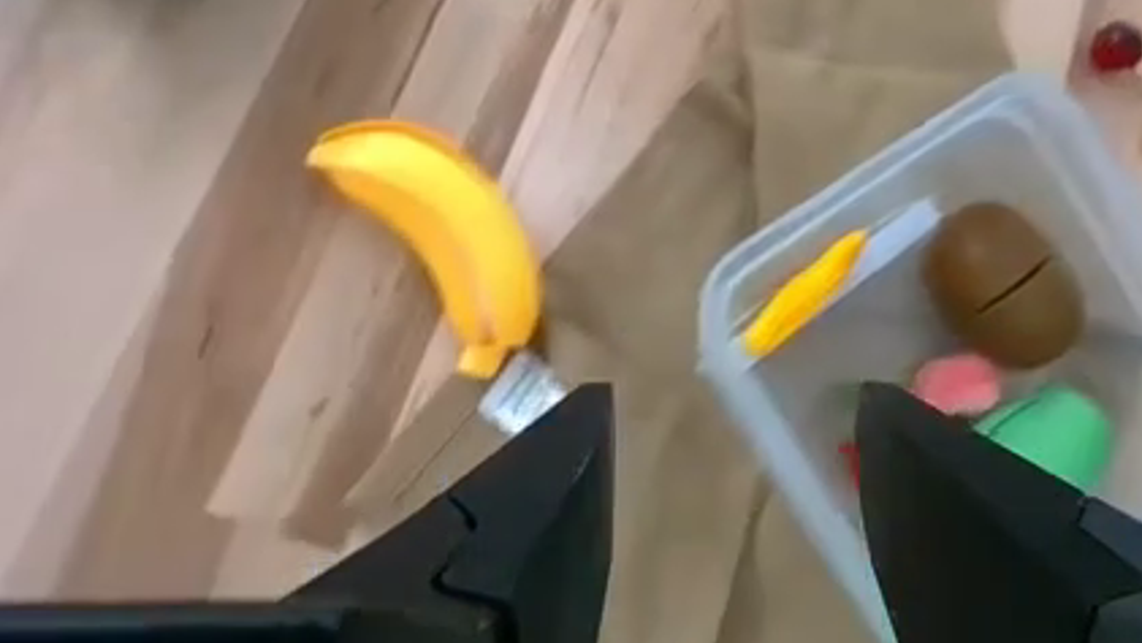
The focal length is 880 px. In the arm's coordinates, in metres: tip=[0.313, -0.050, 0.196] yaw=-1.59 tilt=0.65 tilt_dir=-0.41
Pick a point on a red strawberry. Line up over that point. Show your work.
Red strawberry: at (958, 383)
Where the gripper would land: (534, 472)
Error right in the picture: about 0.154 m
Error up in the picture: about 0.032 m
Picture right, in the arm's axes = (cos(yaw), sin(yaw)) = (cos(-1.59), sin(-1.59)) = (-0.019, -1.000)
Picture up, in the arm's axes = (-sin(yaw), cos(yaw)) = (1.000, -0.019)
Move = error right * picture right + error up * picture up = 0.154 * (-0.019, -1.000) + 0.032 * (1.000, -0.019) = (0.029, -0.155) m
Target = tip + move = (0.313, -0.050) + (0.029, -0.155) = (0.342, -0.205) m
Length of the move = sqrt(0.029^2 + (-0.155)^2) = 0.158 m
Lined up already (within 0.02 m)? 0.158 >= 0.02, so no
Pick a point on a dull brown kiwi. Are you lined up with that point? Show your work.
Dull brown kiwi: at (1007, 280)
Where the gripper would land: (534, 472)
Error right in the picture: about 0.165 m
Error up in the picture: about 0.068 m
Picture right, in the arm's axes = (cos(yaw), sin(yaw)) = (cos(-1.59), sin(-1.59)) = (-0.019, -1.000)
Picture up, in the arm's axes = (-sin(yaw), cos(yaw)) = (1.000, -0.019)
Move = error right * picture right + error up * picture up = 0.165 * (-0.019, -1.000) + 0.068 * (1.000, -0.019) = (0.065, -0.166) m
Target = tip + move = (0.313, -0.050) + (0.065, -0.166) = (0.378, -0.216) m
Length of the move = sqrt(0.065^2 + (-0.166)^2) = 0.178 m
Lined up (within 0.02 m)? 0.178 >= 0.02, so no
